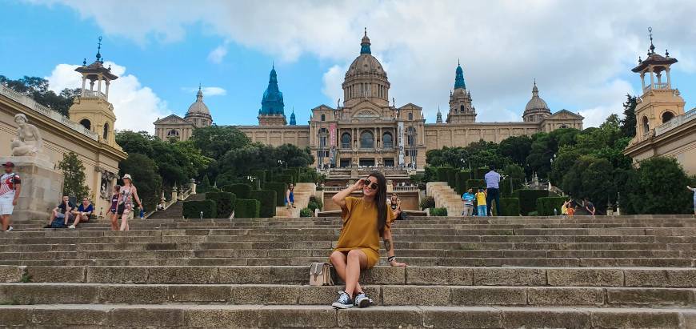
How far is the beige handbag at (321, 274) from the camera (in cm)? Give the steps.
Endpoints: (308, 282), (334, 282)
Physical size ~ 30.0 cm
Size in the image = 334 - 308 = 26 px
Focal length ~ 510 px
Depth = focal length * physical size / size in the image = 510 * 30.0 / 26 = 588.5 cm
